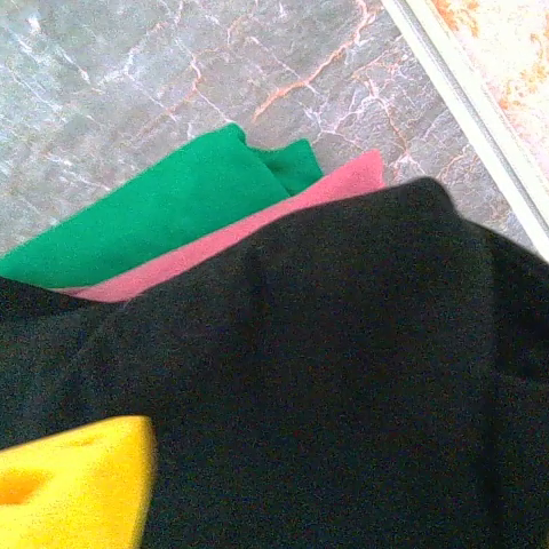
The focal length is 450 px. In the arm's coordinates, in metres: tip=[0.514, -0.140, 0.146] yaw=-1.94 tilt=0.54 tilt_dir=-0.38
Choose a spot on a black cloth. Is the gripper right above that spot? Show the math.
Black cloth: pixel (375, 376)
Spot straight below the gripper: (322, 438)
Offset right in the image ≈ 0.011 m
Offset up in the image ≈ 0.014 m
Image right, in the arm's axes = (cos(yaw), sin(yaw)) = (cos(-1.94), sin(-1.94)) = (-0.361, -0.933)
Image up, in the arm's axes = (-sin(yaw), cos(yaw)) = (0.933, -0.361)
Move = offset right × image right + offset up × image up = 0.011 × (-0.361, -0.933) + 0.014 × (0.933, -0.361) = (0.009, -0.015) m
Goal = tip + move = (0.514, -0.140) + (0.009, -0.015) = (0.523, -0.155) m
Distance to move = √(0.009² + (-0.015)²) = 0.017 m
Lined up (within 0.02 m)? 0.017 < 0.02, so yes
